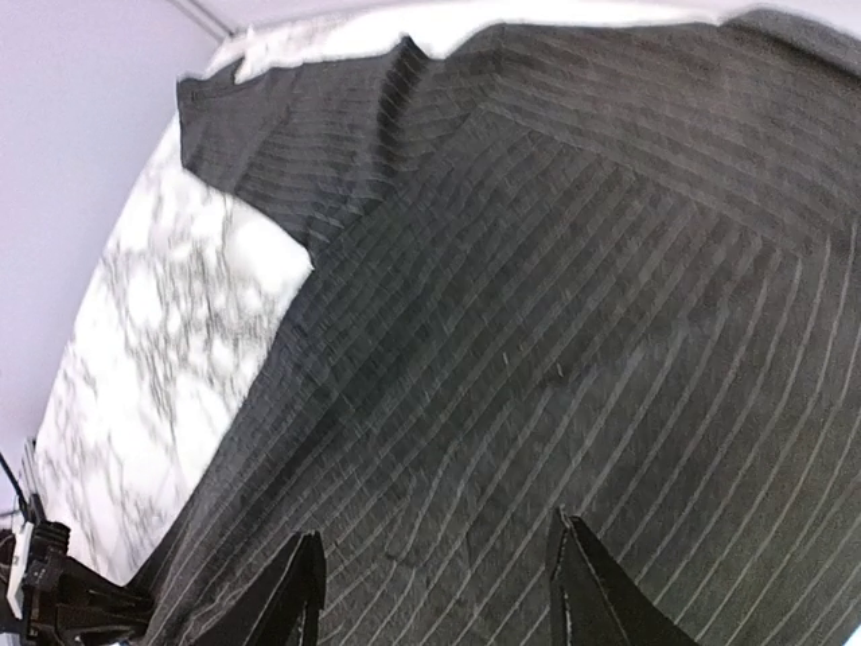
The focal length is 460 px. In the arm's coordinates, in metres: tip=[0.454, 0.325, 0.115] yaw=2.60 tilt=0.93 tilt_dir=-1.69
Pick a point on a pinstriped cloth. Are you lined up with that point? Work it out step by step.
Pinstriped cloth: pixel (579, 299)
Spot straight below the gripper: (533, 521)
Gap right in the image: about 0.026 m
Gap up in the image: about 0.091 m
Image right, in the arm's axes = (cos(yaw), sin(yaw)) = (cos(2.60), sin(2.60)) = (-0.857, 0.516)
Image up, in the arm's axes = (-sin(yaw), cos(yaw)) = (-0.516, -0.857)
Move = gap right * image right + gap up * image up = 0.026 * (-0.857, 0.516) + 0.091 * (-0.516, -0.857) = (-0.069, -0.065) m
Goal = tip + move = (0.454, 0.325) + (-0.069, -0.065) = (0.385, 0.260) m
Length of the move = sqrt((-0.069)^2 + (-0.065)^2) = 0.095 m
Lined up (within 0.02 m)? 0.095 >= 0.02, so no
